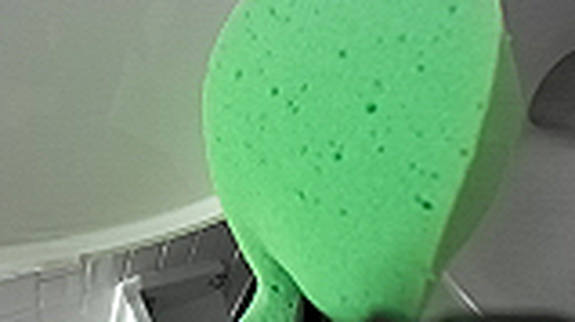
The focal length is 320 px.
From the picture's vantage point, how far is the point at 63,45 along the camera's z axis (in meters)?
0.212

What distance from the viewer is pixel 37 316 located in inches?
24.38

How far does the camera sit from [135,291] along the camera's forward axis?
0.701 meters

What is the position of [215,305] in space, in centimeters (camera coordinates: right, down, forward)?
(-20.7, 41.5, 89.3)

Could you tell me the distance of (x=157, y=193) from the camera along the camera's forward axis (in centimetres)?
22.9

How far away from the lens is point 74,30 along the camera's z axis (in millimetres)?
211

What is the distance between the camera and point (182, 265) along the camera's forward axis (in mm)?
801

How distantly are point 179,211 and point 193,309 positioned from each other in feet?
2.435

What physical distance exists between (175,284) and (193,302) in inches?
5.00

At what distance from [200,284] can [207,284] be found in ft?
0.087

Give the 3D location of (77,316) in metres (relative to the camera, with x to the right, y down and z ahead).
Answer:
(-0.468, 0.347, 0.684)

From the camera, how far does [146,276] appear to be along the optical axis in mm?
735

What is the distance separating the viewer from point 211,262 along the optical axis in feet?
2.857

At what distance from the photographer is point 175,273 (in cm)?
78.2

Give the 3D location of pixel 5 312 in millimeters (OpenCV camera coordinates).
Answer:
(-524, 283, 567)

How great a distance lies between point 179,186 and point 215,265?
0.704 metres
